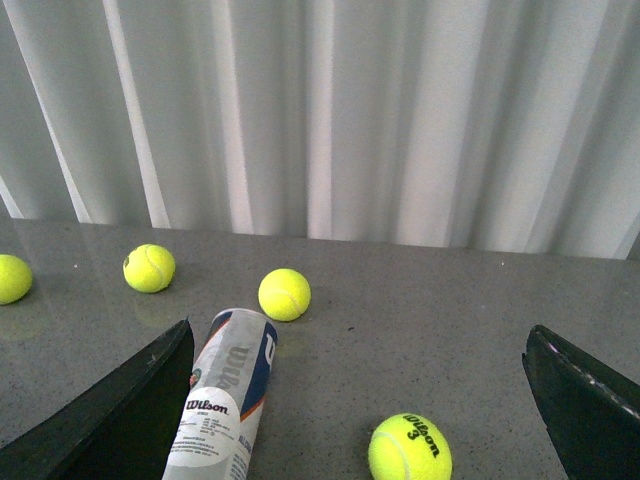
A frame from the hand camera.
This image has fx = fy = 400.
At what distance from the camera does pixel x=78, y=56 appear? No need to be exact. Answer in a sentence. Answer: The range from the camera to pixel x=78, y=56 is 0.61 metres.
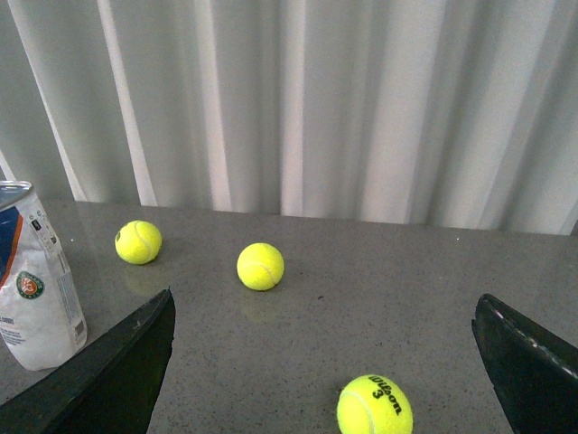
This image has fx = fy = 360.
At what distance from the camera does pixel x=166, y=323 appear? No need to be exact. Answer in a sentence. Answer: The range from the camera to pixel x=166, y=323 is 0.09 metres.
